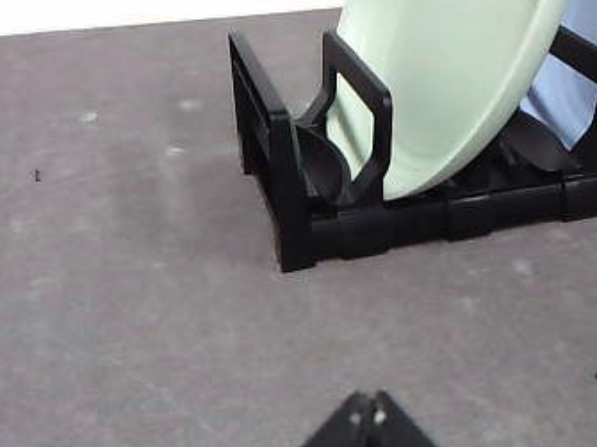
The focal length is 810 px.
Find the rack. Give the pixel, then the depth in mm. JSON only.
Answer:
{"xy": [302, 193], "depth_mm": 366}

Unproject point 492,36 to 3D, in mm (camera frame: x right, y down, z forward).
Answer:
(90, -87, 375)

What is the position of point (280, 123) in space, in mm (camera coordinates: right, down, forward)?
(-7, -42, 343)

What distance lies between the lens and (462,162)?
349 millimetres

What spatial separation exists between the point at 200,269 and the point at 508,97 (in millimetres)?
161

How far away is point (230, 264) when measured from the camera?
38.4 centimetres

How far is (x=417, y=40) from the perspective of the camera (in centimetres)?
43.9

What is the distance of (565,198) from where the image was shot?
0.399 metres

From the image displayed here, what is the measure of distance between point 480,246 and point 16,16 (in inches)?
18.77

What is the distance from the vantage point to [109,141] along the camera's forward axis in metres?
0.510

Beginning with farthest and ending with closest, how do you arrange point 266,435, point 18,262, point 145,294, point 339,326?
1. point 18,262
2. point 145,294
3. point 339,326
4. point 266,435

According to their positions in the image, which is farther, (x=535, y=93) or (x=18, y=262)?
(x=535, y=93)

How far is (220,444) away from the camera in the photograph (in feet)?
0.938

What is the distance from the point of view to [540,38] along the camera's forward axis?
12.41 inches

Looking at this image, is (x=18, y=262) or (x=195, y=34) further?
(x=195, y=34)

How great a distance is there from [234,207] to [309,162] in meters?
0.046

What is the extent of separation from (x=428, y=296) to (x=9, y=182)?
250 mm

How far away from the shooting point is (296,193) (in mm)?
364
